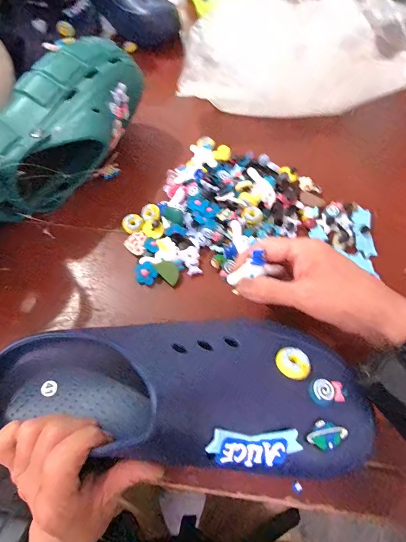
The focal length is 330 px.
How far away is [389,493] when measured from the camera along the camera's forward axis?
25.0cm

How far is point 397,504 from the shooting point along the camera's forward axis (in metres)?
0.248

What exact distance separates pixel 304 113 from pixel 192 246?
275 millimetres

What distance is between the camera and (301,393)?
0.232 meters

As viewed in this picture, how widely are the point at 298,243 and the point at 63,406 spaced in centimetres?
23.8

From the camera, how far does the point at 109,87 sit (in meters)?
0.386

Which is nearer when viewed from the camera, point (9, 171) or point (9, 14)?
point (9, 171)

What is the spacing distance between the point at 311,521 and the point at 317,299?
3.085ft

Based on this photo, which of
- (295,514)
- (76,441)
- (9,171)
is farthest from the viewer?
(295,514)

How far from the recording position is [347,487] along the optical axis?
0.832ft

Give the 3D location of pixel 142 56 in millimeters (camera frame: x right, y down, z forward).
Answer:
(-117, -411, 623)

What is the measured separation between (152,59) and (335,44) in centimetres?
35.4

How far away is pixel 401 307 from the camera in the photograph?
0.778 feet

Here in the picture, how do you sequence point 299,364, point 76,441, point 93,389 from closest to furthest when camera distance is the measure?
point 76,441 < point 299,364 < point 93,389

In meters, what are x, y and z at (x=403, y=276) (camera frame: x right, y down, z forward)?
(0.217, 0.006, 0.352)

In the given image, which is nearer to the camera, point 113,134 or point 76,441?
point 76,441

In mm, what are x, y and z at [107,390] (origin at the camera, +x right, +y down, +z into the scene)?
(-82, 102, 280)

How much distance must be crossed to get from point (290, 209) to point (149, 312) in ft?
0.677

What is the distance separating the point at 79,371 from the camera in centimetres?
29.0

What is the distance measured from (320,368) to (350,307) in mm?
50

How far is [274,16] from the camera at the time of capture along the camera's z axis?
0.429 metres

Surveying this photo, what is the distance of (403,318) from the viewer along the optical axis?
0.235 meters

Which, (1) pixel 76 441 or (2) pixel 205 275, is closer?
(1) pixel 76 441
